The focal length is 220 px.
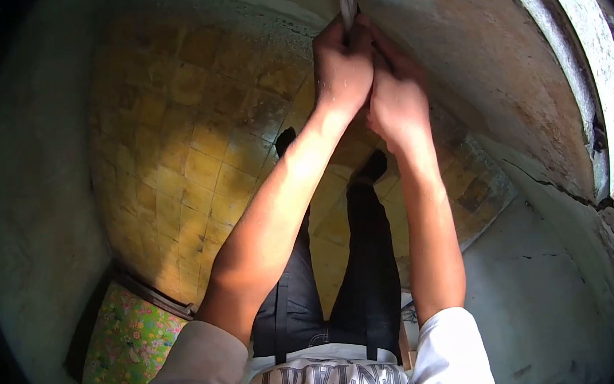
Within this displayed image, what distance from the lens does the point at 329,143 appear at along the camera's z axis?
21.9cm

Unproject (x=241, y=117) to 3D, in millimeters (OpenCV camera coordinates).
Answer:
(-293, -330, 923)

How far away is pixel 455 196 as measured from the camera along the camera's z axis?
104.5 centimetres

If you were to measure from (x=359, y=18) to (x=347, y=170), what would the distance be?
0.91 metres

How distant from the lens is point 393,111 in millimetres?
180

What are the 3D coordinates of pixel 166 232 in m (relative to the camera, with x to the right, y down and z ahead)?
(-1.014, 0.283, 1.361)

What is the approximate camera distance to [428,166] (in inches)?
7.46

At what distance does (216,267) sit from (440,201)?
0.26 m

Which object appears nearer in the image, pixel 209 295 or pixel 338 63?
pixel 338 63

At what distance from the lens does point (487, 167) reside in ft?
3.03

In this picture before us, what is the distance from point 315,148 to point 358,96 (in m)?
0.07

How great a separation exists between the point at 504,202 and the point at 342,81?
151.4cm

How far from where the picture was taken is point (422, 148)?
0.18 m

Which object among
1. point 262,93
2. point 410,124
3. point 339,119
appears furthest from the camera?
point 262,93

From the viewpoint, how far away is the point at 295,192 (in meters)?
0.23

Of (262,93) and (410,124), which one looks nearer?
(410,124)

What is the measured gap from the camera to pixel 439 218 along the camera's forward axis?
0.677ft

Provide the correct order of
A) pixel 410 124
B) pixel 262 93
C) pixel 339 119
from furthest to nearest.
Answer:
pixel 262 93, pixel 339 119, pixel 410 124

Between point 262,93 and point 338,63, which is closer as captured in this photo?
point 338,63

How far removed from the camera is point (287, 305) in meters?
0.47

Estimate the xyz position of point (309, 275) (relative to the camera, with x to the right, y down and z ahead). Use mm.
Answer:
(6, 229, 586)

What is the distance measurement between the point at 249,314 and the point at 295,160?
0.19m

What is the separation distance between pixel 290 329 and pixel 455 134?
102.8 cm
